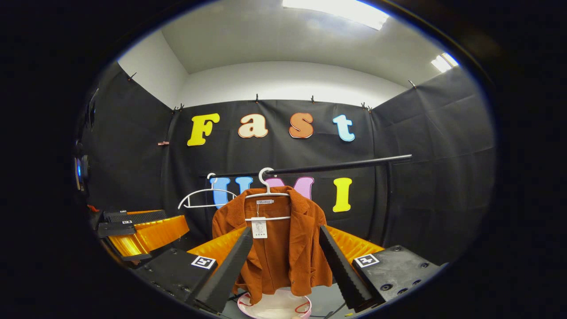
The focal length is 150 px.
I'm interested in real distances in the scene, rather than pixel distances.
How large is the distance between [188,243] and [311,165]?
1.26 m

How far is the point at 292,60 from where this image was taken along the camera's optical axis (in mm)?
1787

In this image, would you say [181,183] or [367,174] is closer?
[181,183]

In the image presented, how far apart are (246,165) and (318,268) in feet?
2.81

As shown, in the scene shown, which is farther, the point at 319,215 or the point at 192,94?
the point at 192,94

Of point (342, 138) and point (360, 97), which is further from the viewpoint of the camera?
point (360, 97)

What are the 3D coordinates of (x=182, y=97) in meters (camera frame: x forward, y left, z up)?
(1.432, 1.495, 1.092)

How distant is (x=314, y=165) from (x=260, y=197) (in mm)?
676

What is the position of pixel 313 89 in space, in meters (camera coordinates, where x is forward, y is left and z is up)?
(1.641, -0.389, 1.133)

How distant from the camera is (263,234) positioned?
1.447ft

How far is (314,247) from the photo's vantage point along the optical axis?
434 millimetres

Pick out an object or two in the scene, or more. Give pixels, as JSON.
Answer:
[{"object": "hamper", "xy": [277, 306]}, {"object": "bare hanger", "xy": [206, 197]}]

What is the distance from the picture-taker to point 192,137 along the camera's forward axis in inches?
38.37

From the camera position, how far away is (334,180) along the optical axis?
1.01 metres

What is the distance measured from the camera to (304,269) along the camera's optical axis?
0.37 meters

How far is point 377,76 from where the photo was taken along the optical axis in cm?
203.0

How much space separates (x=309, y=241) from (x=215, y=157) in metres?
0.91

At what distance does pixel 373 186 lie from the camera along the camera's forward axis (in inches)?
40.42
